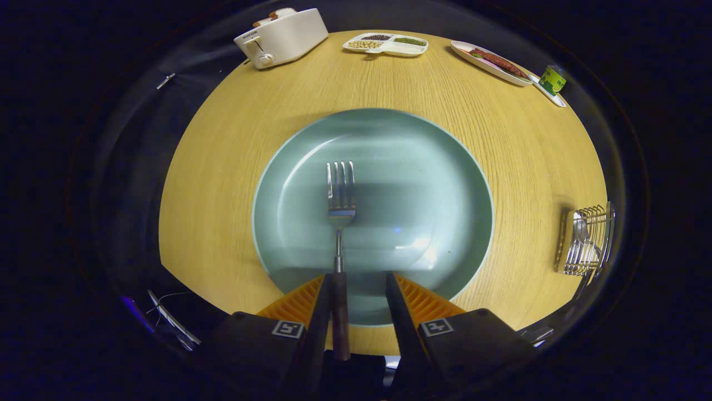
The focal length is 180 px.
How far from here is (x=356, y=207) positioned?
15.9 cm

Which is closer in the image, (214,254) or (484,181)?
(484,181)

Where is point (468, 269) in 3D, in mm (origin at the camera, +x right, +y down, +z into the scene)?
(90, 59, 125)

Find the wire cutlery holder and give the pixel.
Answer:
[589,242]

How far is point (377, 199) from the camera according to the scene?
0.159 metres

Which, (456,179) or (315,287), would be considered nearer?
(315,287)

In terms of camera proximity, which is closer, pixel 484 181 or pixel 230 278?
pixel 484 181

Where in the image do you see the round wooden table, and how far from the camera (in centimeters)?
(222, 184), 19.0 centimeters

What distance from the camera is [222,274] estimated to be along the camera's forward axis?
17.2 centimetres

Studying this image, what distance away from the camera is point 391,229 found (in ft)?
0.505

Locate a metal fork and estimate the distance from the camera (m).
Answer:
[340,207], 0.159 m

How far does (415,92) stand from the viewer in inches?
7.14

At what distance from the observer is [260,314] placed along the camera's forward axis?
0.073 metres

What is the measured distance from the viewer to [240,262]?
171 millimetres

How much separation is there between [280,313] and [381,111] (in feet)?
0.633

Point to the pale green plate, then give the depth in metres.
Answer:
(439, 172), 0.153 metres

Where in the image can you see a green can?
[552,79]

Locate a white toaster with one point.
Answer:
(281, 36)

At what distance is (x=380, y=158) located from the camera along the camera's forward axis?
0.536 ft

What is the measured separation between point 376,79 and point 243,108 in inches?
8.75

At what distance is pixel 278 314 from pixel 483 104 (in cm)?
33.0

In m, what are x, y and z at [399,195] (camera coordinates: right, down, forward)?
(0.034, -0.012, 0.157)

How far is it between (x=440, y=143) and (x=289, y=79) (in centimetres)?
27.7
